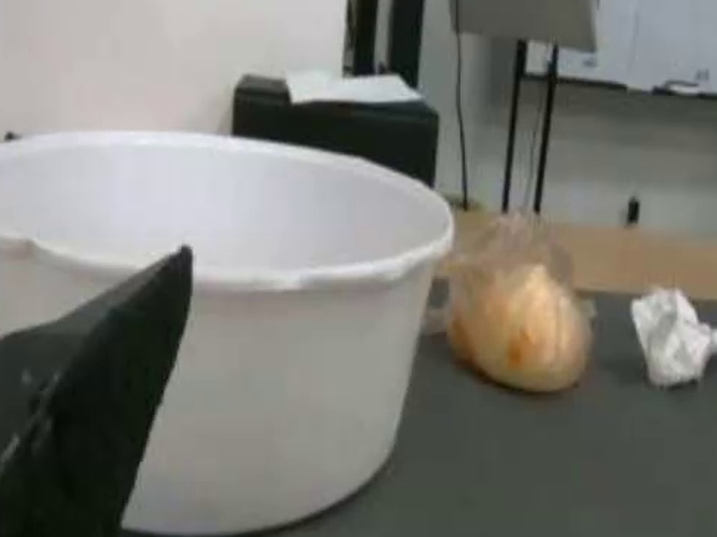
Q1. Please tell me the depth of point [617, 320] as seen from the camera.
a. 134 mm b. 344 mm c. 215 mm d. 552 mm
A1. d

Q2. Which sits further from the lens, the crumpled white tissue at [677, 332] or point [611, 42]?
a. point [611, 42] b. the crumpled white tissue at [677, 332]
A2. a

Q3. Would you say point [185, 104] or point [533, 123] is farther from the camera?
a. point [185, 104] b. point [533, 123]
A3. b

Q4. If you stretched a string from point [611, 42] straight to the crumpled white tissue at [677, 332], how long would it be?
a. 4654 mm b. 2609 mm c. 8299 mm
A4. b

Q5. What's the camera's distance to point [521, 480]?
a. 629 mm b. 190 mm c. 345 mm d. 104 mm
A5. c

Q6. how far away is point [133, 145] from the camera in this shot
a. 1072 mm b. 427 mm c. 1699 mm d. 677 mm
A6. b

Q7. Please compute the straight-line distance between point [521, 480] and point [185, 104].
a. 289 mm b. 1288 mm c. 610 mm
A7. c

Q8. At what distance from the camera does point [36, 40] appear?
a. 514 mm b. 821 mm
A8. b

